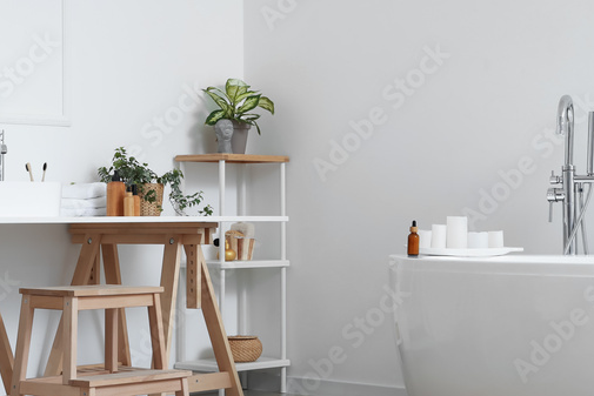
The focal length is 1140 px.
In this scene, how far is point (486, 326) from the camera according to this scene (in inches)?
131

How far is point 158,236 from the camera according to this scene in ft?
13.8

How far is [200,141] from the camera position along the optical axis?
5.04 meters

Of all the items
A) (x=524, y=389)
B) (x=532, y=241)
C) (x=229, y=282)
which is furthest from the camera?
(x=229, y=282)

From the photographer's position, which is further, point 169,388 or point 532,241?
point 532,241

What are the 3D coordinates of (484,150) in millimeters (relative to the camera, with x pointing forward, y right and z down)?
(4347, 706, -179)

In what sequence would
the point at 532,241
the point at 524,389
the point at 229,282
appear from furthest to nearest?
the point at 229,282 → the point at 532,241 → the point at 524,389

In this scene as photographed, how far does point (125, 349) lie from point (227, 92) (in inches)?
50.0

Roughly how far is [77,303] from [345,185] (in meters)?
1.68

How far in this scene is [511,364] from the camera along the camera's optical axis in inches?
128

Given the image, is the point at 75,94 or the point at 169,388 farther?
the point at 75,94

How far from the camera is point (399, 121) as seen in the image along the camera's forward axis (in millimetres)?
4630

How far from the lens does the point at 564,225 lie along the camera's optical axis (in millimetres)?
4010

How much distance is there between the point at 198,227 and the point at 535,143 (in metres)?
1.27

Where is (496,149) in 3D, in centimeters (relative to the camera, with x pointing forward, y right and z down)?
(431, 75, -18)

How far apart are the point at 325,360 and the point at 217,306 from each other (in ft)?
2.80

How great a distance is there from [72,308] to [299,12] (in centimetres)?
208

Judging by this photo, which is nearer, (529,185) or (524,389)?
(524,389)

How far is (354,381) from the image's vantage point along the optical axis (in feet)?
15.7

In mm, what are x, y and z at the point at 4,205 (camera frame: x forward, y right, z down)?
(3647, -944, 23)

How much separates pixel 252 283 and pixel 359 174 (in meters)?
0.78

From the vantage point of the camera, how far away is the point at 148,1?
4.85m

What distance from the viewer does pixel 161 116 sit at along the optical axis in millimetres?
4879
